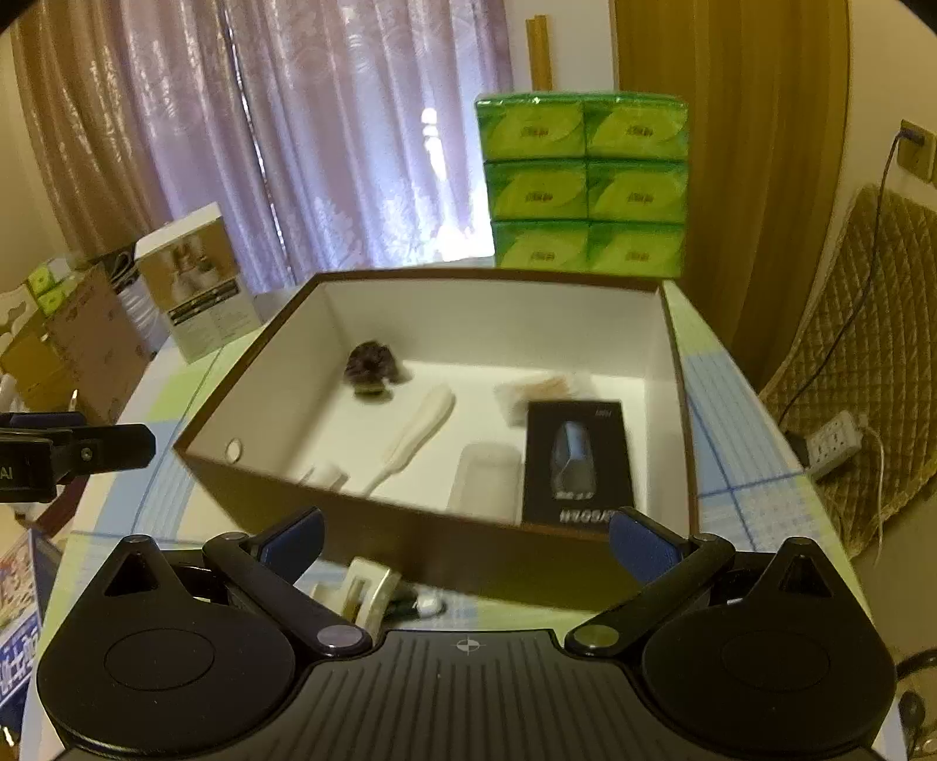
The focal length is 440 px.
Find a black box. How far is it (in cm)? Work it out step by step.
Pixel: (577, 471)
Endpoints: (524, 464), (628, 466)
Size in pixels = sqrt((628 - 524)**2 + (466 - 464)**2) = 104 px
Physical size ~ 7.8 cm
Depth = focal length * physical size / size in pixels = 440 * 7.8 / 104 = 33.0 cm
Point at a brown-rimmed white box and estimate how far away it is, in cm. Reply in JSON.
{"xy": [469, 331], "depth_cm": 44.0}
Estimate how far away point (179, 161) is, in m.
1.082
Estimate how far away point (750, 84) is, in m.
0.439
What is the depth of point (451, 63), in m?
1.027
